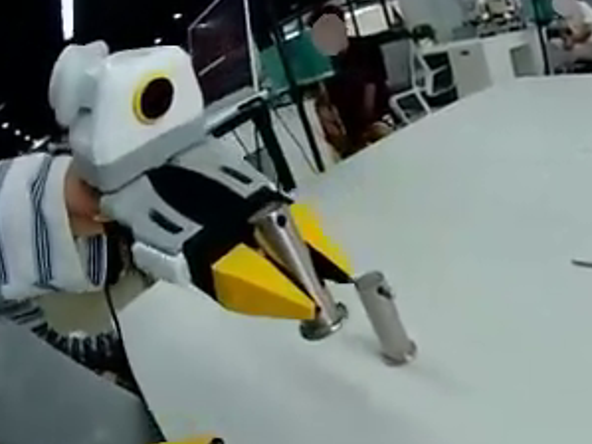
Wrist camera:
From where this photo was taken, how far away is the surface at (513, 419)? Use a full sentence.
The distance between the lens and the surface at (513, 419) is 185 millimetres.
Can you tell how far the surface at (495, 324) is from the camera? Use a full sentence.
The range from the camera to the surface at (495, 324) is 257 millimetres.
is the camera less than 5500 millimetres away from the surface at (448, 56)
yes
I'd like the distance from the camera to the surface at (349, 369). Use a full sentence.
Along the camera's viewing axis, the surface at (349, 369) is 284 millimetres out.
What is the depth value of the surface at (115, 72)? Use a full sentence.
The surface at (115, 72) has a depth from the camera of 195 millimetres.
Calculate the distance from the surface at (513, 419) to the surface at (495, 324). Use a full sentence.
The direct distance between the surface at (513, 419) and the surface at (495, 324) works out to 84 millimetres.
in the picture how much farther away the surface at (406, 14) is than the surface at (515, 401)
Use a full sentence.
Compared with the surface at (515, 401), the surface at (406, 14) is farther from the lens by 5188 millimetres.
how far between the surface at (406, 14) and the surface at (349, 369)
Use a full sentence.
The distance from the surface at (406, 14) to the surface at (349, 369) is 6117 millimetres.
